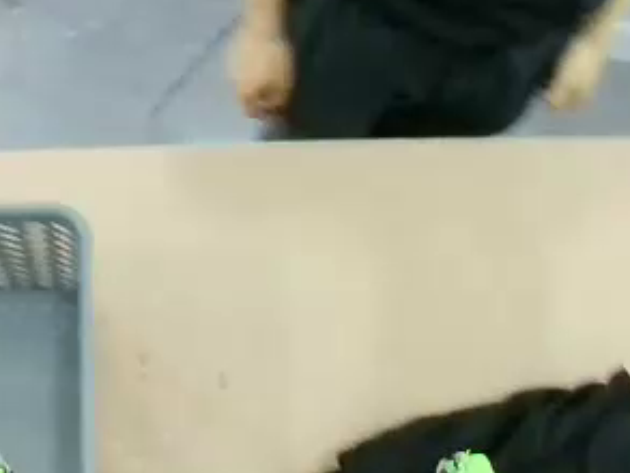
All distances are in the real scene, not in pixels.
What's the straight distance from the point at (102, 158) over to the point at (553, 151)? The distance is about 1.3ft.
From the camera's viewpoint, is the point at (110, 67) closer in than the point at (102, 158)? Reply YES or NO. NO
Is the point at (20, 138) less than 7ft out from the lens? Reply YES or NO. YES
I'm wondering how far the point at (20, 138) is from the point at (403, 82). About 3.2ft apart.
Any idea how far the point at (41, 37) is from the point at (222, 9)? About 1.4ft.
